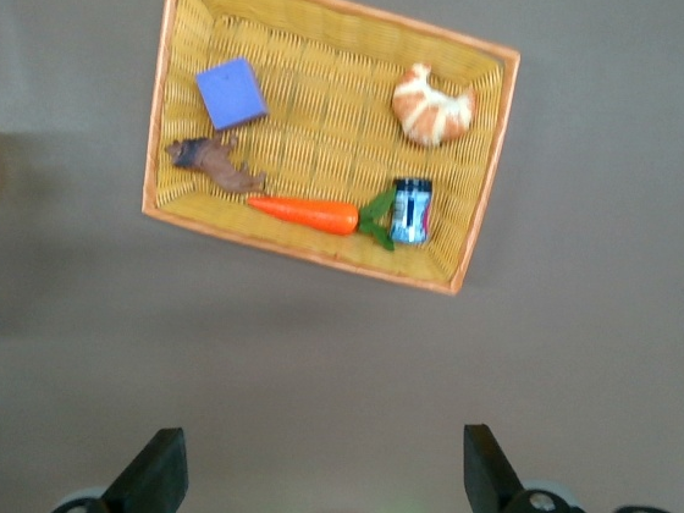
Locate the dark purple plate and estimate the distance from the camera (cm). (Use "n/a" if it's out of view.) n/a
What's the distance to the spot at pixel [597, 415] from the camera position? approx. 65.5 cm
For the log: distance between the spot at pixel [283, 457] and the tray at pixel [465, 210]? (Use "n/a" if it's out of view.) approx. 42.5 cm
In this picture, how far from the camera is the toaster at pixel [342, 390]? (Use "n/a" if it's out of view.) n/a
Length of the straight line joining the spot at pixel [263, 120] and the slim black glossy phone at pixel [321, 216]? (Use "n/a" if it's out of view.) n/a
